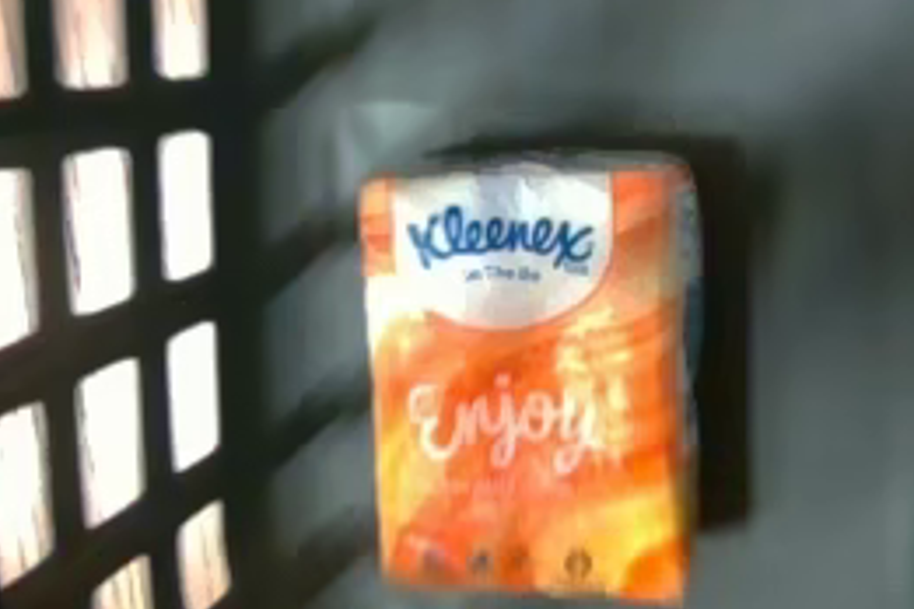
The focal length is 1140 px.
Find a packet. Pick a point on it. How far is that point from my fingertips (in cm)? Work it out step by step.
Where the fingertips would meet: at (520, 584), depth ≈ 9.5 cm
Packet: at (534, 253), depth ≈ 18.2 cm
Ahead = object depth − fingertip depth = 18.2 − 9.5 = 8.7 cm
Right of the fingertips ≈ 0.1 cm
Down from the fingertips ≈ -2.2 cm
Distance = √(ahead² + right² + down²) = √(8.7² + 0.1² + (-2.2)²) = 9.0 cm
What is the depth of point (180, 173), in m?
0.200
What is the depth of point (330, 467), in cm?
23.1
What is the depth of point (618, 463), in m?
0.182
